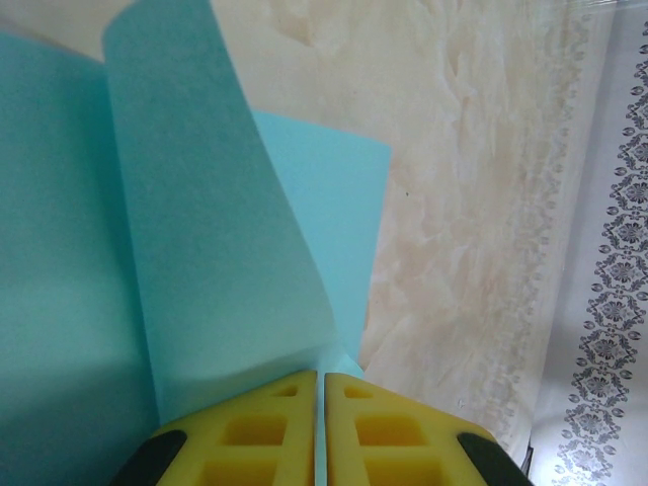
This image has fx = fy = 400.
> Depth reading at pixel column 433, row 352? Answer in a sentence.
In camera coordinates, pixel column 433, row 352 has a depth of 178 millimetres.
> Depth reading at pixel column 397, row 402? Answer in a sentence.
In camera coordinates, pixel column 397, row 402 has a depth of 75 millimetres.
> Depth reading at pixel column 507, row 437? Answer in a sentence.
In camera coordinates, pixel column 507, row 437 has a depth of 413 millimetres.
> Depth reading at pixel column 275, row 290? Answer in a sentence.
In camera coordinates, pixel column 275, row 290 has a depth of 73 millimetres.
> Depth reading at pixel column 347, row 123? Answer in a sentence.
In camera coordinates, pixel column 347, row 123 has a depth of 98 millimetres.
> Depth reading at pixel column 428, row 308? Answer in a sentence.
In camera coordinates, pixel column 428, row 308 has a depth of 164 millimetres.
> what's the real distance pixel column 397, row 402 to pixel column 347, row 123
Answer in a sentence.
In the real scene, pixel column 397, row 402 and pixel column 347, row 123 are separated by 65 millimetres, point to point.
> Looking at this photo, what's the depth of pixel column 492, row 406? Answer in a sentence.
Pixel column 492, row 406 appears at a camera distance of 315 millimetres.
